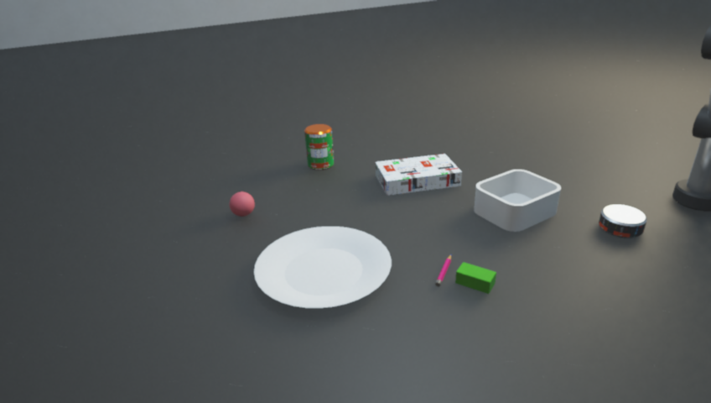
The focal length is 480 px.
More than 600 mm between the camera and the bin at (516, 192)?

yes

Verify: the ball at (241, 204) has smaller depth from the camera than the can at (319, 147).

yes

Looking at this photo, what's the depth of the box at (417, 174) (mm)?

about 1195 mm

Looking at this photo, is the surface at (52, 145) or the surface at (619, 311) farther from where the picture was taken?

the surface at (52, 145)

Tell me which of the surface at (9, 200) and the surface at (668, 362) sits nearer to the lens.

the surface at (668, 362)

Based on this photo, what's the distance between the can at (319, 147) and the ball at (241, 204) (mm)?

about 303 mm

Does the surface at (298, 236) sit beyond the 500 mm mark from the camera?

yes

